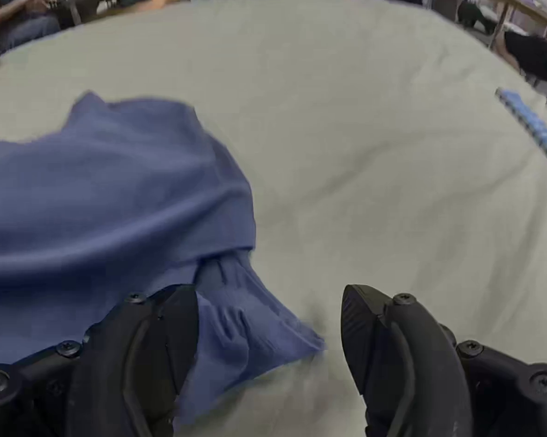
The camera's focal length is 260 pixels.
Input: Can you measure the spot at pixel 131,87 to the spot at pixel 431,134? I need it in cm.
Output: approximately 36.8 cm
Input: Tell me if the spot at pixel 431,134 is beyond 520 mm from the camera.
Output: no
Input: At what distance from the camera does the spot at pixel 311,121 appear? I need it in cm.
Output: approximately 24.1 cm
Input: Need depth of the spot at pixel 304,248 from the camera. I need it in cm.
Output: approximately 17.5 cm
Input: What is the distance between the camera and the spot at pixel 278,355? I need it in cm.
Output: approximately 12.9 cm
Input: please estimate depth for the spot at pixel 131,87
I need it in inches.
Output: approximately 11.1 in
